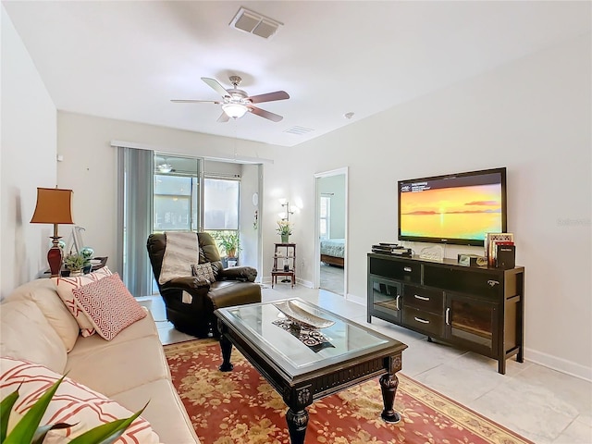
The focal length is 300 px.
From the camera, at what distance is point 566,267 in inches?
100

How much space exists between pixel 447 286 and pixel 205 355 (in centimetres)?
237

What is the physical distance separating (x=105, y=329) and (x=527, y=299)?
3469 mm

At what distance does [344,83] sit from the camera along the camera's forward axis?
10.8ft

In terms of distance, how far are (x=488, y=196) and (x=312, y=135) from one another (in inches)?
126

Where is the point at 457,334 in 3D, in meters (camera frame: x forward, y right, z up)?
(2.82, 1.51, -1.05)

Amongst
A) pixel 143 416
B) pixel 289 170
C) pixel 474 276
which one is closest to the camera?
pixel 143 416

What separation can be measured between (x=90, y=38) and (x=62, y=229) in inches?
110

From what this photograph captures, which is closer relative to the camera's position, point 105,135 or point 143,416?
point 143,416

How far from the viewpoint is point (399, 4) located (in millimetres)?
2086

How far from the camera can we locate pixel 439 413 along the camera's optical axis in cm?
195

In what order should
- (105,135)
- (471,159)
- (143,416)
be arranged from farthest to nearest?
(105,135) → (471,159) → (143,416)

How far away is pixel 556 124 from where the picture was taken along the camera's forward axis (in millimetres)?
2594

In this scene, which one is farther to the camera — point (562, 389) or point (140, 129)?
point (140, 129)

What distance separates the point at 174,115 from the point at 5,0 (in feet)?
7.56

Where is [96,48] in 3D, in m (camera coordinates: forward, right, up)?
(2.65, -1.75, 1.52)

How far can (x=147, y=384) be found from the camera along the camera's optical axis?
1.48 meters

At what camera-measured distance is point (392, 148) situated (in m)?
4.03

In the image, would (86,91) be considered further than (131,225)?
No

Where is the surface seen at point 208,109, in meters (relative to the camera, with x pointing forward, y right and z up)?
(4.14, -1.20, 1.54)

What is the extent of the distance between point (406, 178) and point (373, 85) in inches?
47.9

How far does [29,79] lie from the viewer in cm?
274

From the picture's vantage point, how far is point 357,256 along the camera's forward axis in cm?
462
